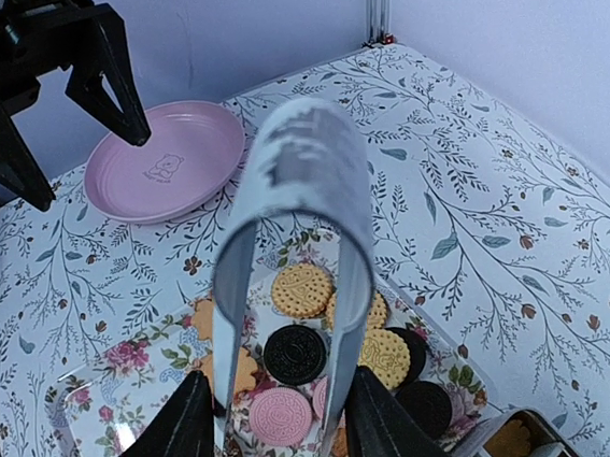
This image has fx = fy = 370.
1. Looking at the gripper, is the pink plate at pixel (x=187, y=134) off to its left or its right?
Left
2. how much further does the gripper need to advance to be level with the pink plate
Answer in mm.
378 mm
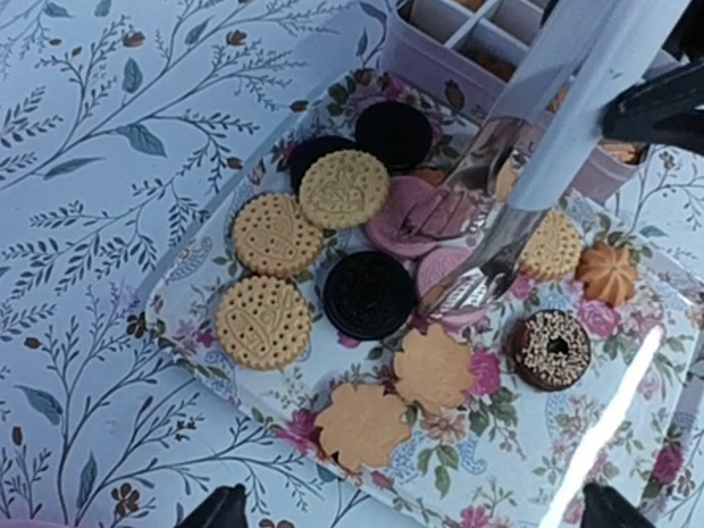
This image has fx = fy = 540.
3. Looking at the gripper, is the compartment box at pixel (x=498, y=3) off to its left or its right?
Right
4. how much further does the gripper need to advance to be level with the compartment box at pixel (x=498, y=3)
Answer in mm.
313 mm
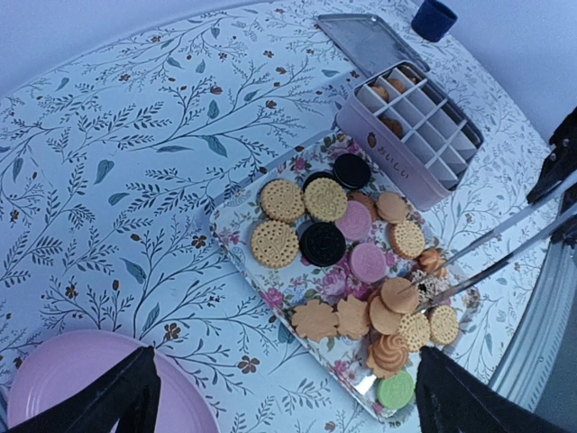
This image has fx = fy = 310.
5. Looking at the gripper, is the pink divided box at pixel (x=411, y=171) off to its left or its right?
Right
6. how much further does the gripper need to advance to be level with the tan round cookie at pixel (x=399, y=295)
Answer in mm.
169 mm
